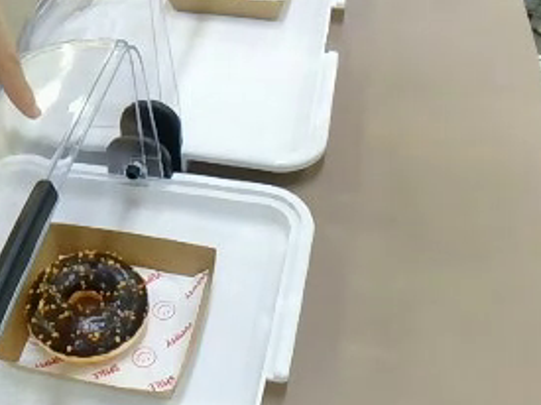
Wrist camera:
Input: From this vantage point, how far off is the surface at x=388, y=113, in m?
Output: 0.719 m
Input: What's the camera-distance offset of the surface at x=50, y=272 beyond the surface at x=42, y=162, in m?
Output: 0.123 m
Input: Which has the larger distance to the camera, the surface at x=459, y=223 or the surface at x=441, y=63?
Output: the surface at x=441, y=63
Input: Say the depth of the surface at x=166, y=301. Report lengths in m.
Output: 0.544 m
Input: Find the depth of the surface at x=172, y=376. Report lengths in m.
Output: 0.500 m
